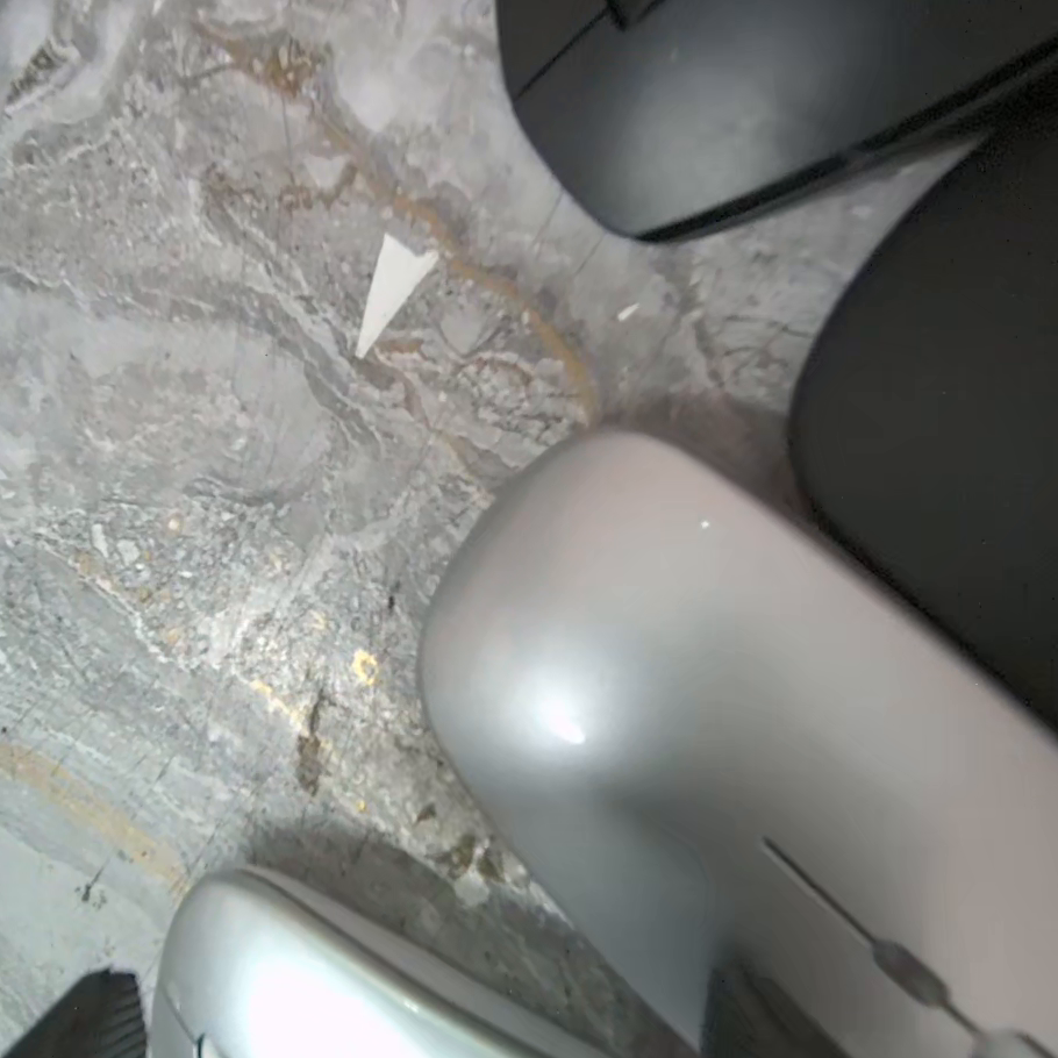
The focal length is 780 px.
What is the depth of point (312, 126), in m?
0.127
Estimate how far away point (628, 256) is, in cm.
11.3
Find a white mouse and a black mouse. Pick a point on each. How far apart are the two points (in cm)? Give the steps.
White mouse: at (749, 767), depth: about 9.4 cm
Black mouse: at (749, 36), depth: about 8.4 cm
Offset in the image plane: about 7.6 cm
Depth offset = 9.4 - 8.4 = 1.0 cm
Total distance = sqrt(offset in the image plane^2 + depth offset^2) = sqrt(7.6^2 + 1.0^2) = 7.7 cm
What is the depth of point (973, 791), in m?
0.085
